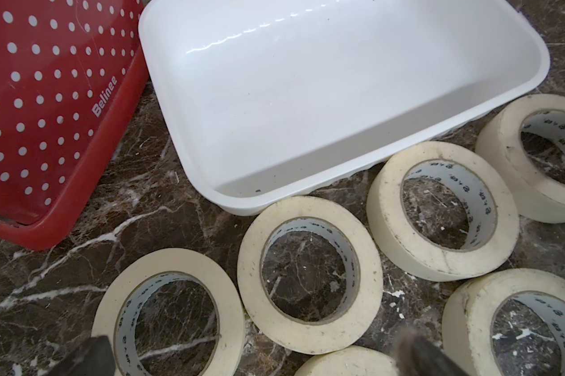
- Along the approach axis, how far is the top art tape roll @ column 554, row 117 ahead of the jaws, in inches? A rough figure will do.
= 9
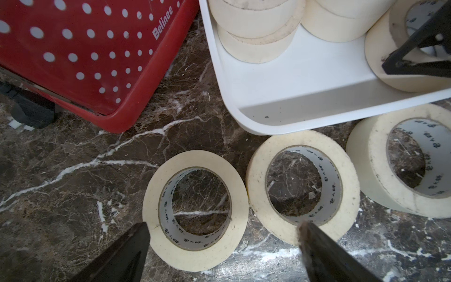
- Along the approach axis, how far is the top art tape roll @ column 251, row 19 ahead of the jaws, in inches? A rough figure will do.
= 6
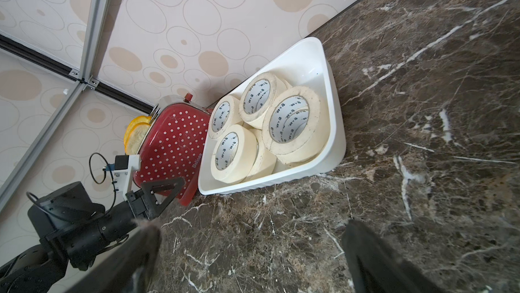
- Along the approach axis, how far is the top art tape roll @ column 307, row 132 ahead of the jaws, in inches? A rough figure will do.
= 7
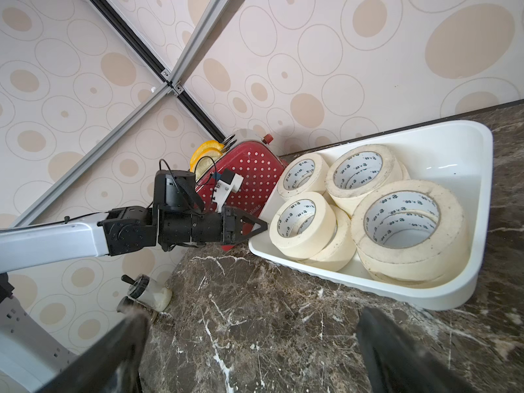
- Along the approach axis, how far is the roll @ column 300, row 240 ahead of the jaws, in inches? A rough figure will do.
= 8
